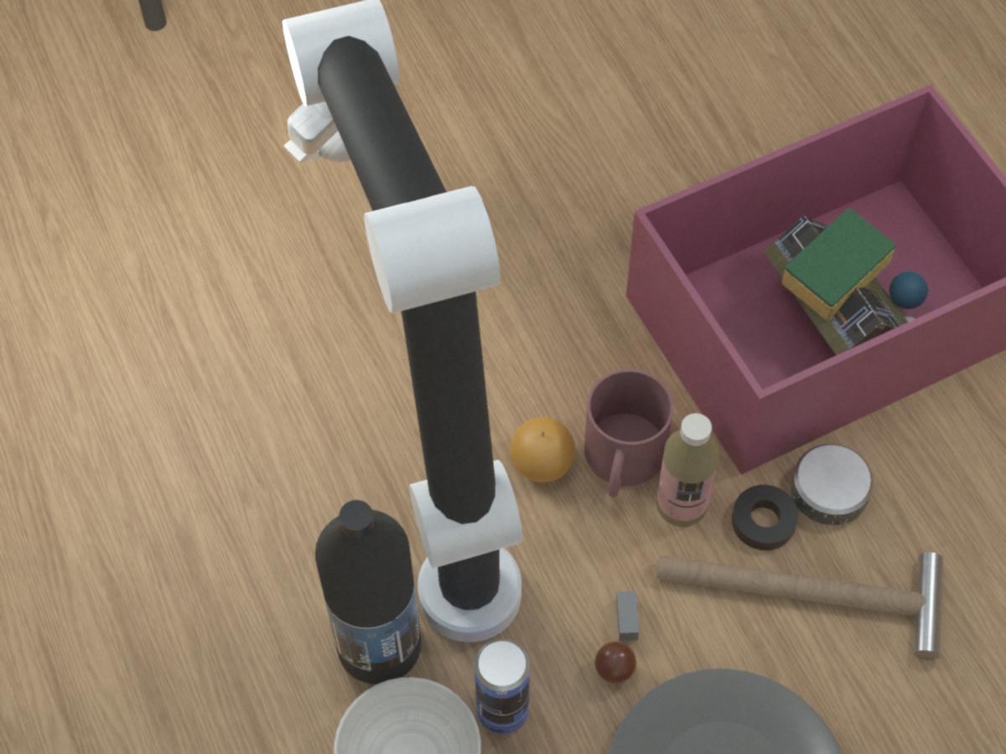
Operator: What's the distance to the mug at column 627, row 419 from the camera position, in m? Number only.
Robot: 1.97
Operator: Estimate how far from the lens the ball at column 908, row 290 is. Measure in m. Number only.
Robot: 1.96
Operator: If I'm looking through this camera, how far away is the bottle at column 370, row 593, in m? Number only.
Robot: 1.62
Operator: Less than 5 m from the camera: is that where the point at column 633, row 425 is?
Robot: Yes.
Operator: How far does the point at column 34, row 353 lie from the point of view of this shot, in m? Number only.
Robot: 2.02
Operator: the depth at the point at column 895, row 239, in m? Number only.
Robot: 2.09
